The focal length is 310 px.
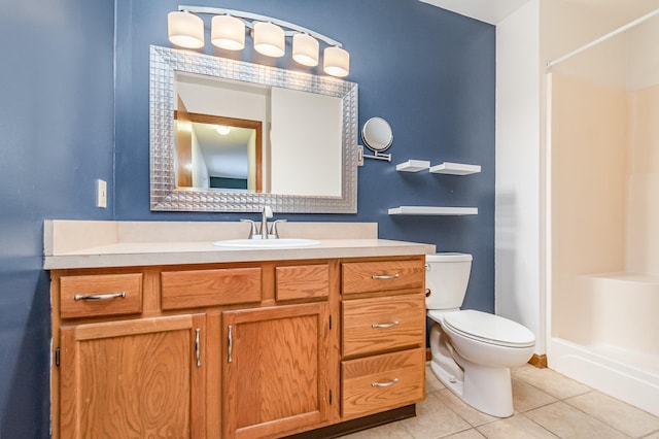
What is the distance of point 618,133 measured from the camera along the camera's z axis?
2295mm

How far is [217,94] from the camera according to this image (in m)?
1.62

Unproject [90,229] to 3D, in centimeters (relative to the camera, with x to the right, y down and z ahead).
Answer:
(-91, 4, 117)

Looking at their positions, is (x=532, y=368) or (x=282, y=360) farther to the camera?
(x=532, y=368)

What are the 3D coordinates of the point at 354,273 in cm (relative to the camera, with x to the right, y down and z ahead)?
(11, 23, 129)

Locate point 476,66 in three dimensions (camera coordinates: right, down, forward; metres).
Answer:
(1.07, -1.12, 2.26)

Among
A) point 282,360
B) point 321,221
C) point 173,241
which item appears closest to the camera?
point 282,360

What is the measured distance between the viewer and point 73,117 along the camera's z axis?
1126 millimetres

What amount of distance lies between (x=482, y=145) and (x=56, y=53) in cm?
239

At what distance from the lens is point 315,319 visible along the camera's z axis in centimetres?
125

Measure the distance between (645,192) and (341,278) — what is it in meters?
2.49

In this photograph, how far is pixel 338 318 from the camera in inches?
50.5

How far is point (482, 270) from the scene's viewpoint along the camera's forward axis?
7.44ft

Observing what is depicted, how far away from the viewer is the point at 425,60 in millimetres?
2104

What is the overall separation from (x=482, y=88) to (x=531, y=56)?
0.33 meters

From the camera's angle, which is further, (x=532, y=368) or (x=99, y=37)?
(x=532, y=368)

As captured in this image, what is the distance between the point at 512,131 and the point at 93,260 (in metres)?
2.50

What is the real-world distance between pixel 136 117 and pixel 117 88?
0.51 ft

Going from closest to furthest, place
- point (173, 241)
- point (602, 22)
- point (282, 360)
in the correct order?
point (282, 360)
point (173, 241)
point (602, 22)

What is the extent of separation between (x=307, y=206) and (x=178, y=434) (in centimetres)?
115

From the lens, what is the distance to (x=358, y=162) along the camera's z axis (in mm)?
1900

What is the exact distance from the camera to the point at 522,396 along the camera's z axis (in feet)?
5.53

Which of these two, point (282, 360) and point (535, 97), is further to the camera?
point (535, 97)
